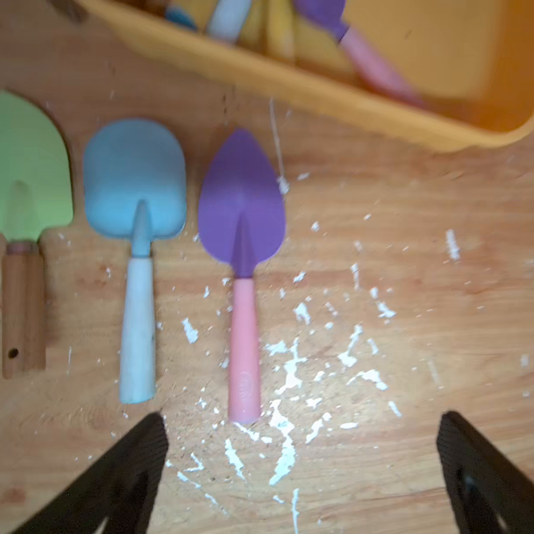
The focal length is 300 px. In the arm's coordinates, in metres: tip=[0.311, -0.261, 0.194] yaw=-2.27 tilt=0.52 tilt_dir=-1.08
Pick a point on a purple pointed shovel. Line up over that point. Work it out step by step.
Purple pointed shovel: at (242, 217)
Spot straight below the gripper: (259, 324)
Error right in the image ≈ -0.014 m
Error up in the image ≈ 0.084 m
Image right, in the arm's axes = (cos(yaw), sin(yaw)) = (cos(-2.27), sin(-2.27)) = (-0.644, -0.765)
Image up, in the arm's axes = (-sin(yaw), cos(yaw)) = (0.765, -0.644)
Move = error right · image right + error up · image up = -0.014 · (-0.644, -0.765) + 0.084 · (0.765, -0.644) = (0.073, -0.043) m
Target = tip + move = (0.311, -0.261) + (0.073, -0.043) = (0.384, -0.304) m
Distance to move = √(0.073² + (-0.043)²) = 0.085 m
Lined up before the move (within 0.02 m)? 0.085 ≥ 0.02, so no
